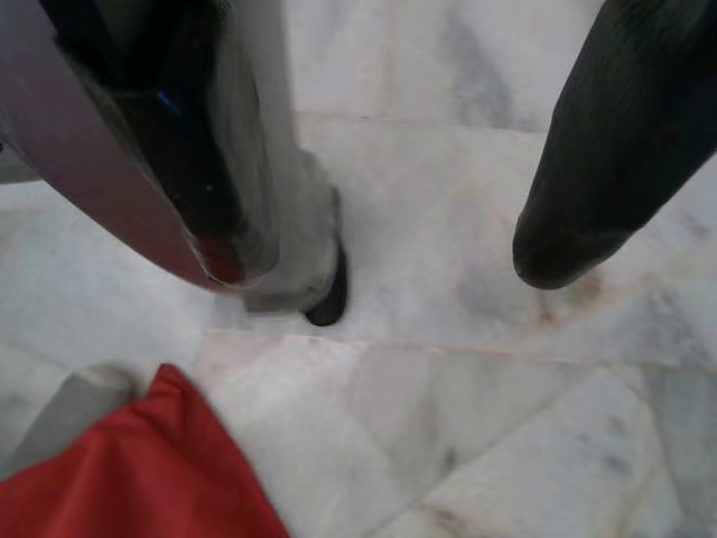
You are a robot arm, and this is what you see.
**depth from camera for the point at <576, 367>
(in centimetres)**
approximately 59.7 cm

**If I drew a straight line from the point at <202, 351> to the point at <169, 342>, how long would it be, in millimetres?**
approximately 46 mm

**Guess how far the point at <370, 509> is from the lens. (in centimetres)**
approximately 57.5 cm

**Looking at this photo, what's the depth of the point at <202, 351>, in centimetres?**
approximately 58.9 cm

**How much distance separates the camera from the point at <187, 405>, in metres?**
approximately 0.545 m

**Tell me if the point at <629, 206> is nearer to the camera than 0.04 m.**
no

